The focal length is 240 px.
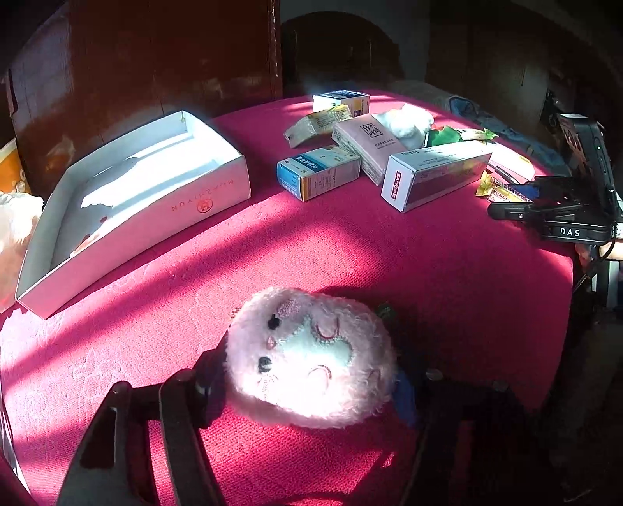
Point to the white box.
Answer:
(129, 195)

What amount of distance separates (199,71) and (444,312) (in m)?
0.51

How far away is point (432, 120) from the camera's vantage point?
0.676ft

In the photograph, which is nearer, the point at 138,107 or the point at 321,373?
the point at 321,373

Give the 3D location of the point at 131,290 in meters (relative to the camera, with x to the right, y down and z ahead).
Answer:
(-0.131, 0.020, 0.142)

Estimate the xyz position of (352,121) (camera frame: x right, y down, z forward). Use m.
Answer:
(0.044, -0.143, 0.209)

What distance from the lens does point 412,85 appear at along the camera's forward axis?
1.33 meters

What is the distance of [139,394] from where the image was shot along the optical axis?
6.4cm

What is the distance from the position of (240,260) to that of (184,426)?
120mm

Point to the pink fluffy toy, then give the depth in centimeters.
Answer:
[310,356], 8.2 centimeters

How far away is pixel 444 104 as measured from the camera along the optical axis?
897 mm

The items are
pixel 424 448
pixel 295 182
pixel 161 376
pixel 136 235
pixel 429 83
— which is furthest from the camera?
pixel 429 83

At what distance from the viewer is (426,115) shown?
0.674 ft

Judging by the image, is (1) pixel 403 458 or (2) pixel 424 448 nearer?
(2) pixel 424 448

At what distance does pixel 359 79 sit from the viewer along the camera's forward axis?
5.842ft

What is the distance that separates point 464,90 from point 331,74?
7.547ft

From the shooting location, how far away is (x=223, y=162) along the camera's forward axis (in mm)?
221

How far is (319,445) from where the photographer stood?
9.1 cm

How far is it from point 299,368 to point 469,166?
25.2 centimetres
